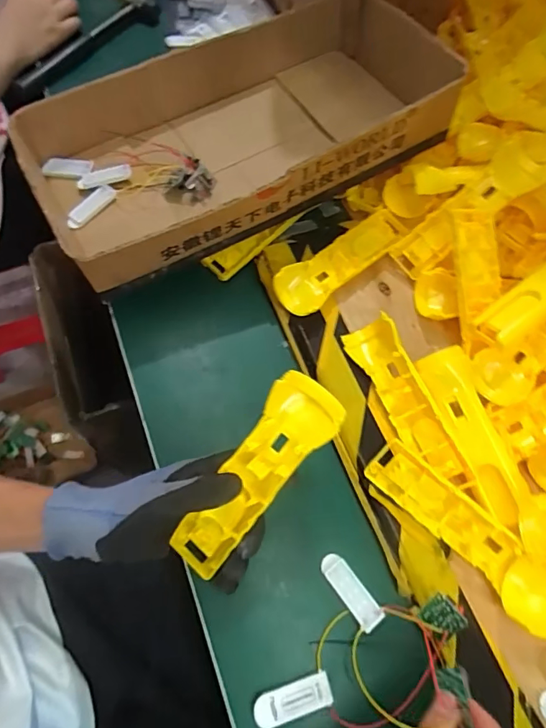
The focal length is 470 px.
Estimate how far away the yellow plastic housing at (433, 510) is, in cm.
38.1
